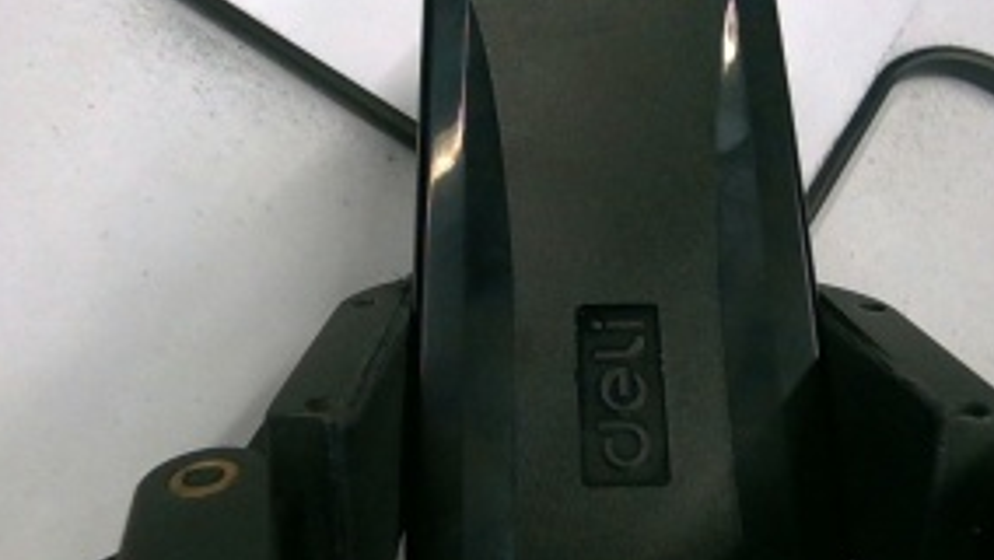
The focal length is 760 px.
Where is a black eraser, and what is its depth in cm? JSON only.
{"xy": [614, 306], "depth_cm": 8.2}
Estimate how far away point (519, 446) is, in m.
0.077
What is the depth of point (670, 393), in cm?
7.9
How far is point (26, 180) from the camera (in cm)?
13.5
